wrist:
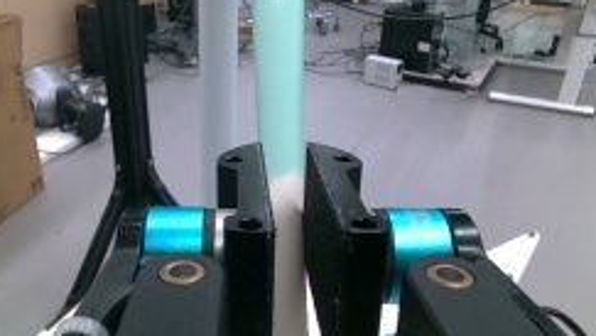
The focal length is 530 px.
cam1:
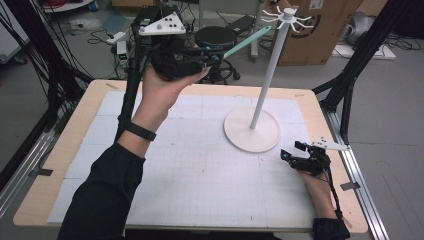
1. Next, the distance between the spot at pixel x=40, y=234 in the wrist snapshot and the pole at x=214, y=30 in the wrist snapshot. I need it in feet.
6 feet
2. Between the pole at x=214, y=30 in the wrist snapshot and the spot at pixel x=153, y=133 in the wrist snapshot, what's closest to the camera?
the pole at x=214, y=30 in the wrist snapshot
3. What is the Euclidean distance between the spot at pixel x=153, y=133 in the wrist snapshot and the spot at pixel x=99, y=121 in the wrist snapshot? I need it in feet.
1 foot
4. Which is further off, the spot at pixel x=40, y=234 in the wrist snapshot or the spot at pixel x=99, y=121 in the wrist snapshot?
the spot at pixel x=99, y=121 in the wrist snapshot
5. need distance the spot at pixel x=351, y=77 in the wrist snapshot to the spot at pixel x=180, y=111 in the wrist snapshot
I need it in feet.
4 feet
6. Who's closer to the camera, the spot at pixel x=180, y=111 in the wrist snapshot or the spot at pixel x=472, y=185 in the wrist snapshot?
the spot at pixel x=472, y=185 in the wrist snapshot
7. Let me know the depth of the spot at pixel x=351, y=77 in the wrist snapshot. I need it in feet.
11 feet
